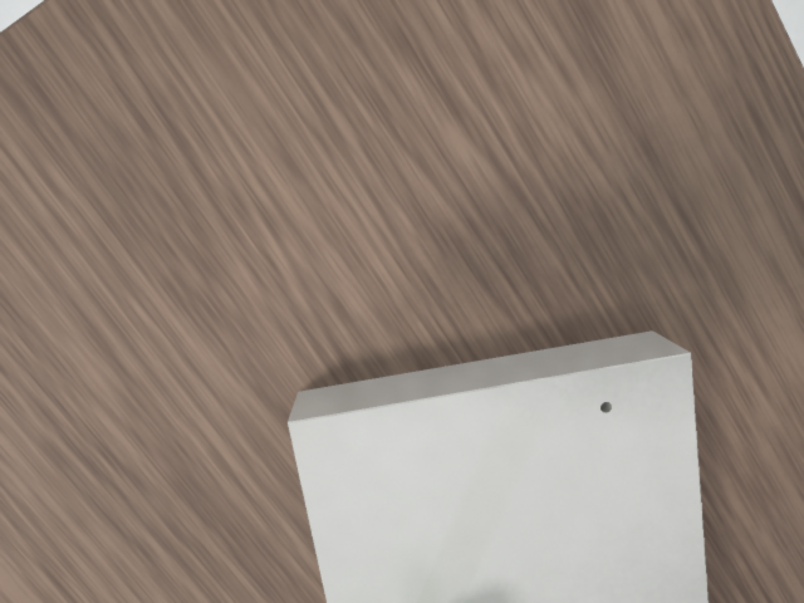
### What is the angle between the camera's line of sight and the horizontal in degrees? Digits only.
78

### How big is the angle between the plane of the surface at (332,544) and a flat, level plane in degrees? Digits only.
0

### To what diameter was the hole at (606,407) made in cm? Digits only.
0.4

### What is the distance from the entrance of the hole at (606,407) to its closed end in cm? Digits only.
0.5

